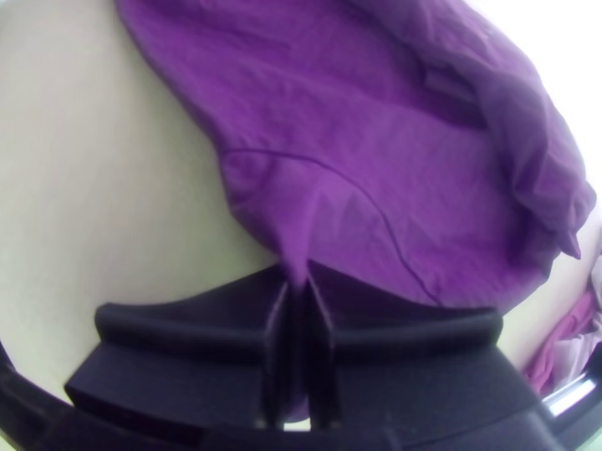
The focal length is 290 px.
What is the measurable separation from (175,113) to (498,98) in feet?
0.696

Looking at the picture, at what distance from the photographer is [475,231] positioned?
16.3 cm

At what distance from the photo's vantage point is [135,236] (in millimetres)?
147

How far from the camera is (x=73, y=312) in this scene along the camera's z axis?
136mm

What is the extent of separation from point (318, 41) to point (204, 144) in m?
0.099

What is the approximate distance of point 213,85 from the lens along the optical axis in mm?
148

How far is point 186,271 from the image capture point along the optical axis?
0.150 m

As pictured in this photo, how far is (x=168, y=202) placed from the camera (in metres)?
0.151

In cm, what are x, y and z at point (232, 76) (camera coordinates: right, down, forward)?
(-4.1, -8.7, 15.0)

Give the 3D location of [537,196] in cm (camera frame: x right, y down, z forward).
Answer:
(16.3, -1.4, 14.8)

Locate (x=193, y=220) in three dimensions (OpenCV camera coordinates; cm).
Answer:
(-6.0, -0.2, 15.3)

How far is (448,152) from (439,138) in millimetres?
11

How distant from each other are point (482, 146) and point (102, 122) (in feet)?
0.840

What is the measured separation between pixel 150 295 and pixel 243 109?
0.119 m

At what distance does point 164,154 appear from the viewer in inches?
6.01

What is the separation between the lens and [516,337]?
0.592ft

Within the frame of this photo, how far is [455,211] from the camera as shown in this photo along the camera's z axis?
16.0cm

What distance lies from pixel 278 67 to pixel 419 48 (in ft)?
0.317
